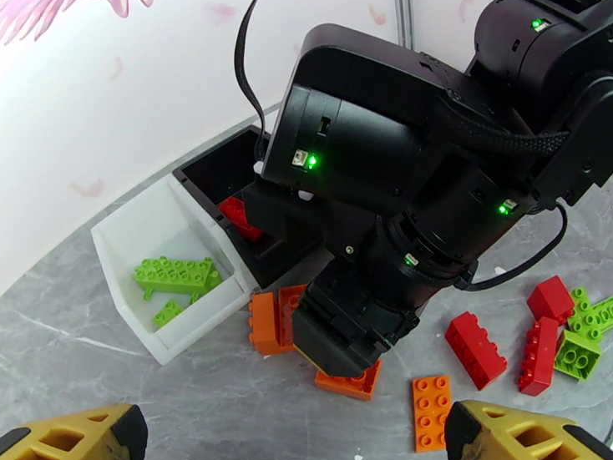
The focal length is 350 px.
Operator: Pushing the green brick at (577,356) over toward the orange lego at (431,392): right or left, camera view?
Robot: left
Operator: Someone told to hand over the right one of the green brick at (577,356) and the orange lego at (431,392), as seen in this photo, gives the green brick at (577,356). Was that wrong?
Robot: no
